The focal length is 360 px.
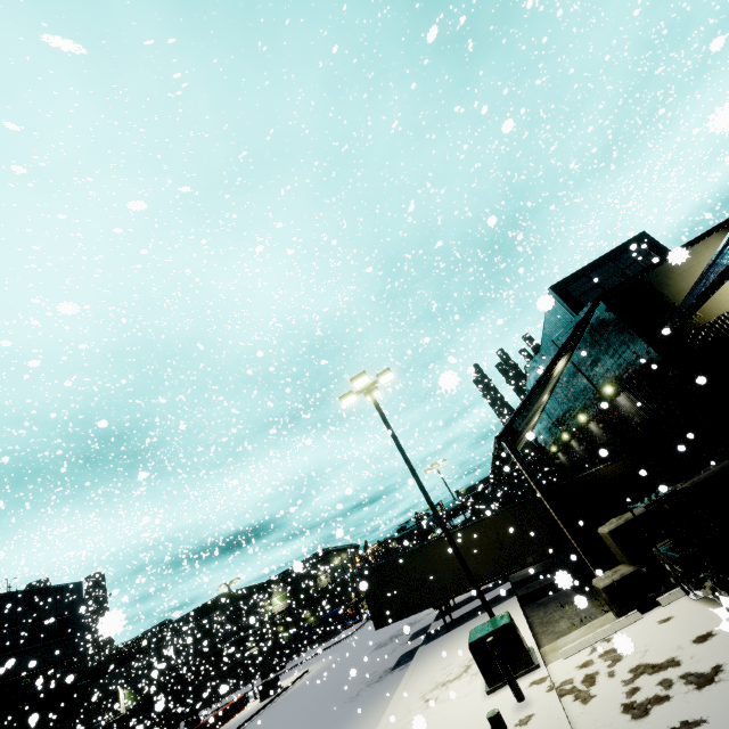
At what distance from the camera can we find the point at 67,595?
3031cm

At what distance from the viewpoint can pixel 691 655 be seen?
6.57m

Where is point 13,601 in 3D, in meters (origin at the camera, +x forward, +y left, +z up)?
(27.81, 26.81, -18.12)

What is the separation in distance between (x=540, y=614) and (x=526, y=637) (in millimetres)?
4476

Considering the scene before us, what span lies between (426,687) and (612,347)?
14.0 m

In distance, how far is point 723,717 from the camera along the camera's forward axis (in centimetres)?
498

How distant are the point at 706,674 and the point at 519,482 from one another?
76.6 meters

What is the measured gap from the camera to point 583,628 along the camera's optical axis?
413 inches

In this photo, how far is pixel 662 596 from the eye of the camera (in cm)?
905

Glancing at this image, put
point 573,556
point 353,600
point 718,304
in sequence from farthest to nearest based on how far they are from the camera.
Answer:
point 353,600 > point 718,304 > point 573,556

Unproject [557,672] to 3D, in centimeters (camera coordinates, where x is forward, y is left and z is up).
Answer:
(860, -456, -727)

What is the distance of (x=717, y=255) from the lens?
11727 millimetres

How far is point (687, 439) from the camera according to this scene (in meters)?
13.5

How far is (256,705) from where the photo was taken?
2916cm

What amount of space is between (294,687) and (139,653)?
14067 mm

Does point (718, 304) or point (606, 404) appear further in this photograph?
point (718, 304)

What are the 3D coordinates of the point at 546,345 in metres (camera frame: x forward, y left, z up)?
(20.17, -10.05, 1.04)

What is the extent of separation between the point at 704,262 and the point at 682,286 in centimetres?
123

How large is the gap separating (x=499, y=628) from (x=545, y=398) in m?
12.1

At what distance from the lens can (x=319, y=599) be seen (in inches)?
3091

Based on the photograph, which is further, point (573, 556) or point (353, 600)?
point (353, 600)

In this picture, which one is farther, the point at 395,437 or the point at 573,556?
the point at 395,437

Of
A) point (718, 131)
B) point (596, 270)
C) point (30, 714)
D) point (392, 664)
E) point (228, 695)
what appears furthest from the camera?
point (228, 695)
